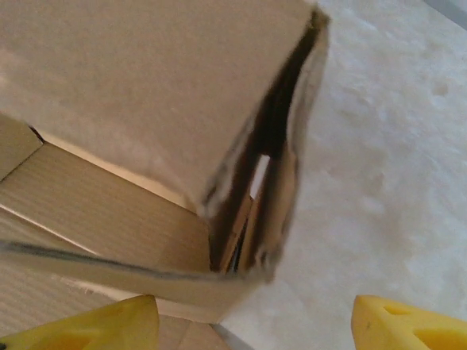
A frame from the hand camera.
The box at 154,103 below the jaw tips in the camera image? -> No.
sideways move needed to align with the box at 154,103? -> Left: 0.017 meters.
